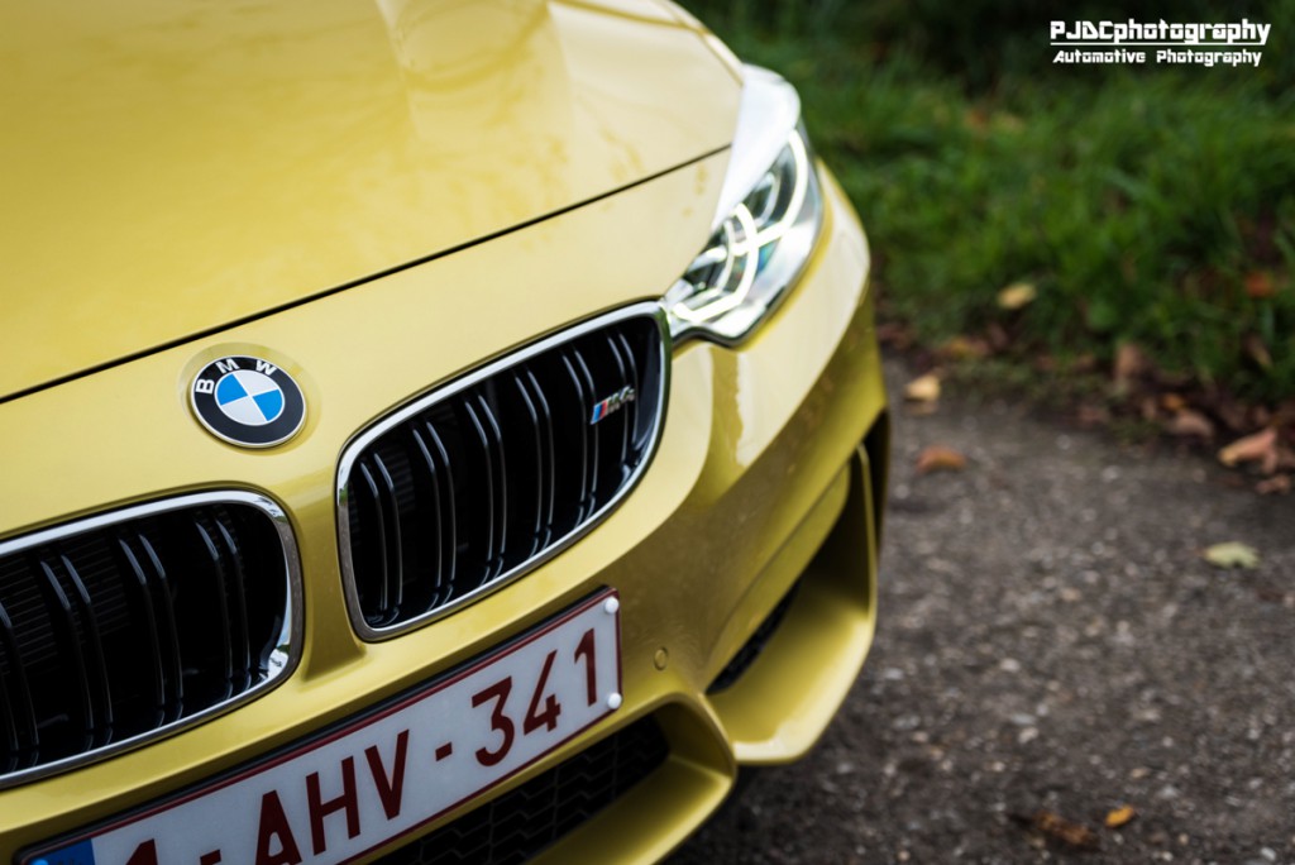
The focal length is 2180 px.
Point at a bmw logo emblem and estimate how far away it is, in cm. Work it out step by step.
Pixel: (248, 401)
Opposite edges: (194, 385), (305, 420)
Size in the image = sqrt((305 - 194)^2 + (420 - 385)^2) = 116 px
Physical size ≈ 8.0 cm
Distance = focal length * physical size / size in the image = 2180 * 8.0 / 116 = 150.3 cm
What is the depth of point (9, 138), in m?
1.630
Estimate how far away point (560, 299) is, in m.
1.640
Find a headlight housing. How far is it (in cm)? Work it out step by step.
Pixel: (753, 219)
Opposite edges: (718, 340), (792, 87)
Size in the image = sqrt((792 - 718)^2 + (340 - 87)^2) = 264 px
Physical size ≈ 23.0 cm
Distance = focal length * physical size / size in the image = 2180 * 23.0 / 264 = 189.9 cm
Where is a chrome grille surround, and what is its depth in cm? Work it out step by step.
Pixel: (492, 444)
Opposite edges: (342, 569), (668, 333)
Size in the image = sqrt((668 - 342)^2 + (569 - 333)^2) = 402 px
Physical size ≈ 29.2 cm
Distance = focal length * physical size / size in the image = 2180 * 29.2 / 402 = 158.3 cm
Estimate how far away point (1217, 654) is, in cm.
229.6
